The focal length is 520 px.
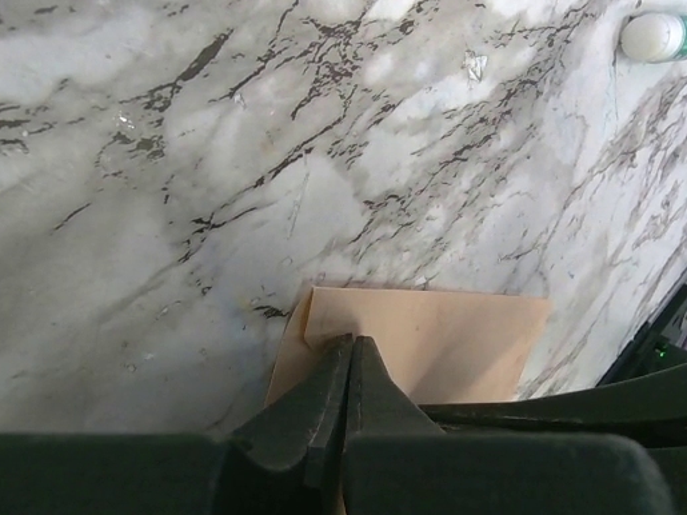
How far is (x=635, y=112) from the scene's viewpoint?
9.71 inches

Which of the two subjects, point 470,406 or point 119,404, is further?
point 470,406

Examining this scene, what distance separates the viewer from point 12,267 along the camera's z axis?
0.088 m

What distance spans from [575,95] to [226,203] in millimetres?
153

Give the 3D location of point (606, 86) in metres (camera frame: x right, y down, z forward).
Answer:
(0.110, -0.072, 0.215)

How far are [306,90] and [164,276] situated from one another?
49 millimetres

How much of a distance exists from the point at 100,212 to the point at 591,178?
0.214 metres

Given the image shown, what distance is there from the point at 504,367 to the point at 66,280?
19.7 cm

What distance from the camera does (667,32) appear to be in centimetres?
19.8

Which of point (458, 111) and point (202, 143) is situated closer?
point (202, 143)

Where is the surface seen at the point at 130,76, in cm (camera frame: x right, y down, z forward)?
(-3.5, -3.0, 9.0)

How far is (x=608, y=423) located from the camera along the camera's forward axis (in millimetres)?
137

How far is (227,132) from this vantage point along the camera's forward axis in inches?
4.15

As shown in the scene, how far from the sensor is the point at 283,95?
0.111 meters

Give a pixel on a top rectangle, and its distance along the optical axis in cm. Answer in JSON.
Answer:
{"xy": [452, 342], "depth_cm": 19.5}

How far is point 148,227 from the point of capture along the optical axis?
0.101 m

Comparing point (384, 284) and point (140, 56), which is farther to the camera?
point (384, 284)

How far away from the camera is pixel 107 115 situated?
0.294 ft
